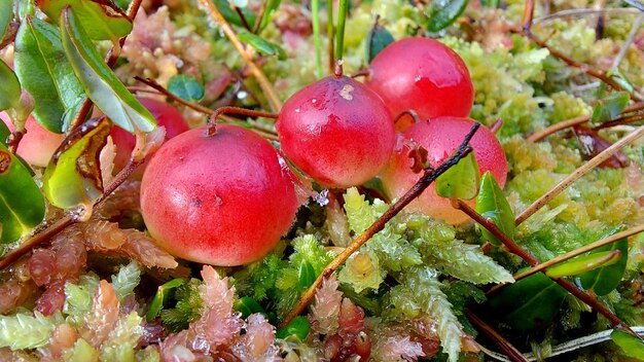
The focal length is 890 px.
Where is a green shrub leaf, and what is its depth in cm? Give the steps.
Pixel: (102, 79)
Edge pixels: (61, 14), (141, 131)
Size in pixels = sqrt((141 - 61)^2 + (131 - 14)^2) = 142 px
Actual size ≈ 1.0 cm
Distance from the camera = focal length * actual size / size in pixels = 890 * 1.0 / 142 = 6.3 cm
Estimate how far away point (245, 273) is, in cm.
7.5
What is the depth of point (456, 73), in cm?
8.1
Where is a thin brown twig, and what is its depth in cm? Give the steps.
Pixel: (382, 223)
Edge pixels: (281, 324), (478, 127)
Size in pixels = sqrt((478 - 281)^2 + (324 - 127)^2) = 279 px
Actual size ≈ 2.1 cm
Distance from the camera = focal length * actual size / size in pixels = 890 * 2.1 / 279 = 6.7 cm
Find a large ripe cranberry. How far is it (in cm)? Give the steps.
Pixel: (217, 196)
Edge pixels: (141, 190), (297, 203)
Size in pixels = sqrt((297 - 141)^2 + (203 - 190)^2) = 157 px
Actual size ≈ 1.2 cm
Distance from the camera = focal length * actual size / size in pixels = 890 * 1.2 / 157 = 6.8 cm
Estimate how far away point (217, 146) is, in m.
0.07
